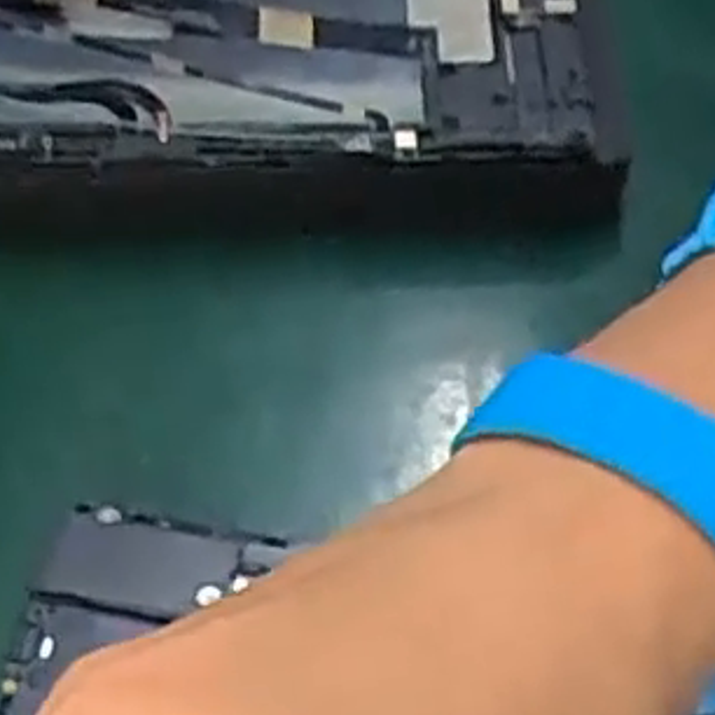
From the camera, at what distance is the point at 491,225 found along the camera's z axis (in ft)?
1.237

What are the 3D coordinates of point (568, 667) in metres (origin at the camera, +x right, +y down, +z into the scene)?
(0.031, 0.046, 0.209)

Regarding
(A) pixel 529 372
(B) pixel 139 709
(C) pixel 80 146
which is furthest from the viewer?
(C) pixel 80 146

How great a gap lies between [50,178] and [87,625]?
0.432ft

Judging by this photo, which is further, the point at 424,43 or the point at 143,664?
the point at 424,43

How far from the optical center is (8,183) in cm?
36.4

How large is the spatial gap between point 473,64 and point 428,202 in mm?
45

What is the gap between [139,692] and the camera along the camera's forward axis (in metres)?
0.193

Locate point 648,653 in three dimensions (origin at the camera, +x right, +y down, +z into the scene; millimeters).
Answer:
(44, 45, 217)

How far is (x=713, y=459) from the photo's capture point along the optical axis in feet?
0.763

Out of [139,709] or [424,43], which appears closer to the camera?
[139,709]

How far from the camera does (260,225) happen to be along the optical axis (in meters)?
0.372

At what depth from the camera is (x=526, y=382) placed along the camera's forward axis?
0.252 meters

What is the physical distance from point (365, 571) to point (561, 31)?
0.222 meters

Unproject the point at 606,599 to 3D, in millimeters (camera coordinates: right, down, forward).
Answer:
(38, 37, 217)

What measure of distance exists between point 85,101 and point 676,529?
218 millimetres

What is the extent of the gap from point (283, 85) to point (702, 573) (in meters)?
0.205

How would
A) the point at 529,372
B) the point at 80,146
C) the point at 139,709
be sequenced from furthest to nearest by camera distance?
the point at 80,146 > the point at 529,372 > the point at 139,709

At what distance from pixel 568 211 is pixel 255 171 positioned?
82 millimetres

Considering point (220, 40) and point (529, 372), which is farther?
point (220, 40)

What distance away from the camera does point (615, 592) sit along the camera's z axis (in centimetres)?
21.8

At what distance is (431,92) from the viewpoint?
0.382 meters

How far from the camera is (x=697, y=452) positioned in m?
0.233
